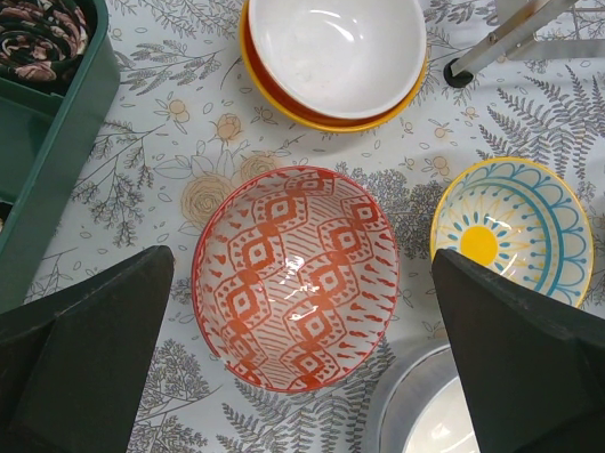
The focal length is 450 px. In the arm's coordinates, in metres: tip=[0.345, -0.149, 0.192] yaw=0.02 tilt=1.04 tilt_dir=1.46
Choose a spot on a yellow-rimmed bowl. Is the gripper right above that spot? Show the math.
Yellow-rimmed bowl: pixel (509, 213)
Where the gripper would land: (260, 264)
Error right in the image ≈ 0.192 m
Error up in the image ≈ 0.040 m
Image right, in the arm's axes = (cos(yaw), sin(yaw)) = (cos(0.02), sin(0.02)) = (1.000, 0.020)
Image up, in the arm's axes = (-sin(yaw), cos(yaw)) = (-0.020, 1.000)
Move = error right × image right + error up × image up = 0.192 × (1.000, 0.020) + 0.040 × (-0.020, 1.000) = (0.191, 0.044) m
Target = tip + move = (0.345, -0.149) + (0.191, 0.044) = (0.536, -0.105) m
Length of the move = √(0.191² + 0.044²) = 0.196 m
Lined up (within 0.02 m)? 0.196 ≥ 0.02, so no
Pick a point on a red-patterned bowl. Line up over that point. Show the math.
Red-patterned bowl: pixel (296, 263)
Where the gripper would land: (260, 264)
Error right in the image ≈ 0.023 m
Error up in the image ≈ 0.002 m
Image right, in the arm's axes = (cos(yaw), sin(yaw)) = (cos(0.02), sin(0.02)) = (1.000, 0.020)
Image up, in the arm's axes = (-sin(yaw), cos(yaw)) = (-0.020, 1.000)
Move = error right × image right + error up × image up = 0.023 × (1.000, 0.020) + 0.002 × (-0.020, 1.000) = (0.023, 0.002) m
Target = tip + move = (0.345, -0.149) + (0.023, 0.002) = (0.368, -0.147) m
Length of the move = √(0.023² + 0.002²) = 0.023 m
Lined up before moving (within 0.02 m)? 0.023 ≥ 0.02, so no
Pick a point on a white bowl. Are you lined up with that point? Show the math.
White bowl: pixel (336, 22)
Where the gripper would land: (260, 264)
Error right in the image ≈ 0.051 m
Error up in the image ≈ 0.170 m
Image right, in the arm's axes = (cos(yaw), sin(yaw)) = (cos(0.02), sin(0.02)) = (1.000, 0.020)
Image up, in the arm's axes = (-sin(yaw), cos(yaw)) = (-0.020, 1.000)
Move = error right × image right + error up × image up = 0.051 × (1.000, 0.020) + 0.170 × (-0.020, 1.000) = (0.048, 0.171) m
Target = tip + move = (0.345, -0.149) + (0.048, 0.171) = (0.393, 0.022) m
Length of the move = √(0.048² + 0.171²) = 0.178 m
Lined up (within 0.02 m)? 0.178 ≥ 0.02, so no
